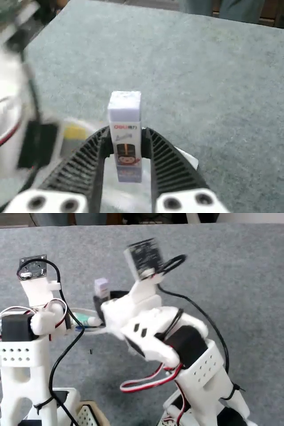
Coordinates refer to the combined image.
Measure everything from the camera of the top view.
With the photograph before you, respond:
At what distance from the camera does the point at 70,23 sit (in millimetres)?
623

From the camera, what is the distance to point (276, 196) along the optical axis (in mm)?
267

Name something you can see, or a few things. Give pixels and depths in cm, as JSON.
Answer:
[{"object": "small boxed eraser", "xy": [125, 116], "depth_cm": 11.7}]

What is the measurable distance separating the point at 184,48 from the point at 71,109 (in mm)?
280

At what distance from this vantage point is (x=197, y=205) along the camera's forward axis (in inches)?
2.90

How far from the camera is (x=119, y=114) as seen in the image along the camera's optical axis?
116 mm

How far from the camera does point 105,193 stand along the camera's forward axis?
1.092 ft

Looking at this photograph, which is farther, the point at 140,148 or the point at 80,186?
the point at 140,148

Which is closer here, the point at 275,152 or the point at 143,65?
the point at 275,152

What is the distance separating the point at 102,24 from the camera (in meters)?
0.572

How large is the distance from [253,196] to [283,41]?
292 millimetres

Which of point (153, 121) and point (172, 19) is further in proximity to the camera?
point (172, 19)

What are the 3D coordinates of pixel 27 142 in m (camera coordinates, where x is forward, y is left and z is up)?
(0.200, 0.111, -0.037)

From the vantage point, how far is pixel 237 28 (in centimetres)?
42.7

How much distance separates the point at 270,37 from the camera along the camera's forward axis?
15.51 inches

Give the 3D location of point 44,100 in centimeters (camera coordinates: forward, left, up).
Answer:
(48.2, 22.7, 1.1)

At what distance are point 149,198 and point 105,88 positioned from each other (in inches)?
9.54

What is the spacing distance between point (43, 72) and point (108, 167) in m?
0.339
